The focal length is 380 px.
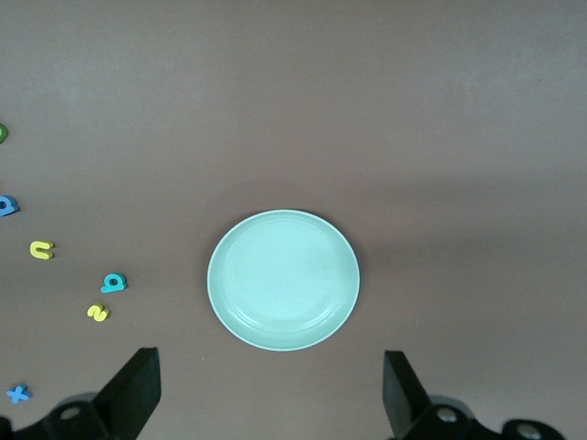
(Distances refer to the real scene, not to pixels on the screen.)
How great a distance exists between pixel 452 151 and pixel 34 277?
0.578 m

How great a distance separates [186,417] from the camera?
575 millimetres

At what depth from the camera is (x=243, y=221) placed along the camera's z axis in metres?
0.472

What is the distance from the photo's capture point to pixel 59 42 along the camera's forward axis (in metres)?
0.444

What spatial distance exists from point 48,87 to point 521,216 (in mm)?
621

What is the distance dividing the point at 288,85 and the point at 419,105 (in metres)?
0.163

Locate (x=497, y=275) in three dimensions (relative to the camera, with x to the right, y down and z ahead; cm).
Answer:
(28.4, 7.7, 52.3)

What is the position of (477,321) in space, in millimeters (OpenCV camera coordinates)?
(265, 147, 540)

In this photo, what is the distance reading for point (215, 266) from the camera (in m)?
0.494

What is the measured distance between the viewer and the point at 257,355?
549 millimetres

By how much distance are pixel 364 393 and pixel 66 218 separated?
1.592 feet

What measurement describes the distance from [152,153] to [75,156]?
97 mm

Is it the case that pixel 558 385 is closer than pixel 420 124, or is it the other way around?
pixel 420 124

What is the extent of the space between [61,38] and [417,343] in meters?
0.604

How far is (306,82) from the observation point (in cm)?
45.8

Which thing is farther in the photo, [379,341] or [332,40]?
[379,341]

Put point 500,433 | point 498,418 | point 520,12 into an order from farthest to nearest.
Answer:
1. point 498,418
2. point 520,12
3. point 500,433

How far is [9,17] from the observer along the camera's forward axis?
0.437 meters

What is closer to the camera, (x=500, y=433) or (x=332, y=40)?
(x=500, y=433)

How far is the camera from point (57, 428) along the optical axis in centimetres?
10.0

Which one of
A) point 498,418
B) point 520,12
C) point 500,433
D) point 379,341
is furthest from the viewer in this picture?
point 498,418

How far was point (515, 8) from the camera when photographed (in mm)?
441

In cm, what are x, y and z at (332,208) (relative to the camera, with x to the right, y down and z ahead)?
(5.1, -1.5, 49.7)
